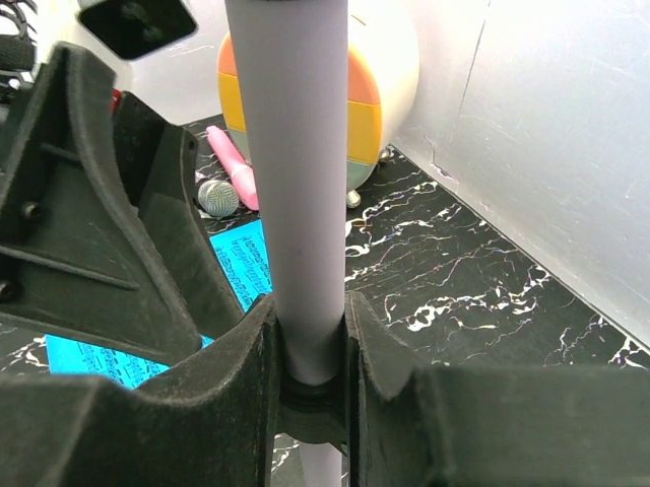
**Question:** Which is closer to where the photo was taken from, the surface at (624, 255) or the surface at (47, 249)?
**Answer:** the surface at (47, 249)

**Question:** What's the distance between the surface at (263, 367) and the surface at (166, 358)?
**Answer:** 7.1 centimeters

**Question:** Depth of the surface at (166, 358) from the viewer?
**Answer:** 15.9 centimeters

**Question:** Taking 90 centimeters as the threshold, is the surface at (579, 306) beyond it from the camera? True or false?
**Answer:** false

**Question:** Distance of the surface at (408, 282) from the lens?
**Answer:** 53.9 centimeters

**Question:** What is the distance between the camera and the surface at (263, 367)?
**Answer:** 10.3 centimeters

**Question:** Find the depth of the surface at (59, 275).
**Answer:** 16.2 centimeters

